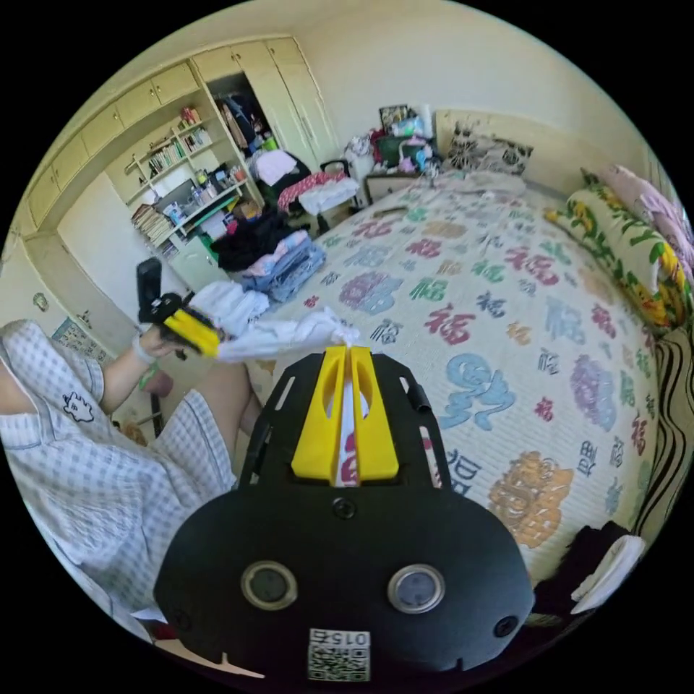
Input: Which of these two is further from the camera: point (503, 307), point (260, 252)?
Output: point (260, 252)
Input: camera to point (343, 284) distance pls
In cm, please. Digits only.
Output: 56.0
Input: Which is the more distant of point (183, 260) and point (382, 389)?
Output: point (183, 260)
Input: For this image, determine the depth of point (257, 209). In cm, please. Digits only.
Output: 155.1
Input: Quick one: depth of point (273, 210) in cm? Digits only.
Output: 49.1
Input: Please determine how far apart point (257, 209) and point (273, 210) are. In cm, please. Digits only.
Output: 156.8
